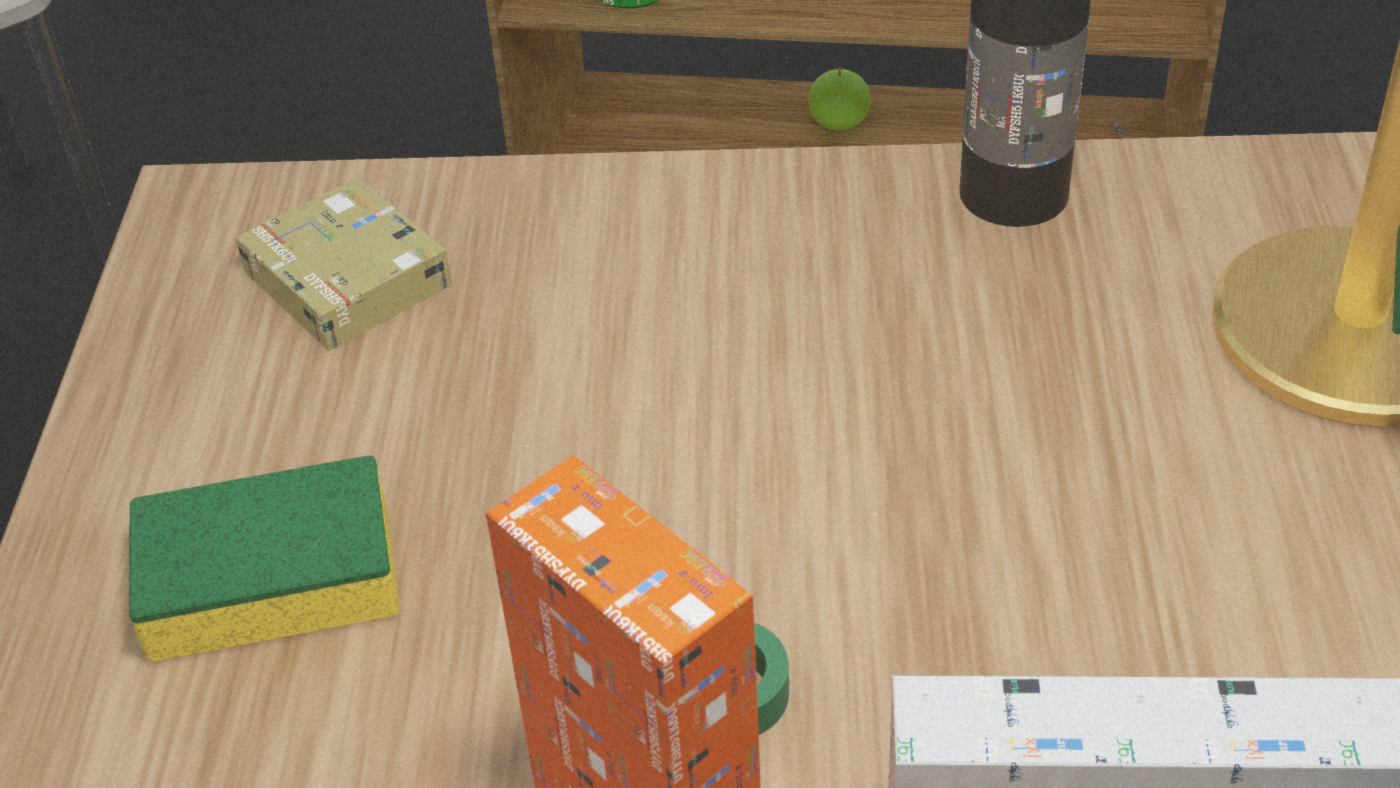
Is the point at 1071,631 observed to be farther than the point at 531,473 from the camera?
No

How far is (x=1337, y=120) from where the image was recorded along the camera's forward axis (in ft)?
8.40

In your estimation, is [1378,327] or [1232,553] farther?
[1378,327]

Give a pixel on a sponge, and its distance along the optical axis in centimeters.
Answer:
[260,558], 83.5 centimeters

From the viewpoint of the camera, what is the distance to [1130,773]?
67.8 cm

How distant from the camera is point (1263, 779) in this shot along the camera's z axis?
0.68 metres

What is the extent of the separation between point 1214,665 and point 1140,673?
32 mm

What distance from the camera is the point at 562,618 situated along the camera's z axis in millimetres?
652

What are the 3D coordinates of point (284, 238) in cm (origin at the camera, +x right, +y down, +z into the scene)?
(-22.1, -8.3, 101.0)

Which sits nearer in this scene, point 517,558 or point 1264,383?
point 517,558

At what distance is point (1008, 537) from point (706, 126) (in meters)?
1.33

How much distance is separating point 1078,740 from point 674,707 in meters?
0.16

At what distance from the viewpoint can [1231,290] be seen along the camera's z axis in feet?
3.16

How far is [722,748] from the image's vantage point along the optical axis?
66.3cm

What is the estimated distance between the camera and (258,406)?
955mm

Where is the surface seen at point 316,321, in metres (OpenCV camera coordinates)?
(-0.196, -0.037, 0.974)

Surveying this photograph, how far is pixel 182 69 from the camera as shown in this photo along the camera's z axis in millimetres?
2777

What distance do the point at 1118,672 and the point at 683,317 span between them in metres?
0.30
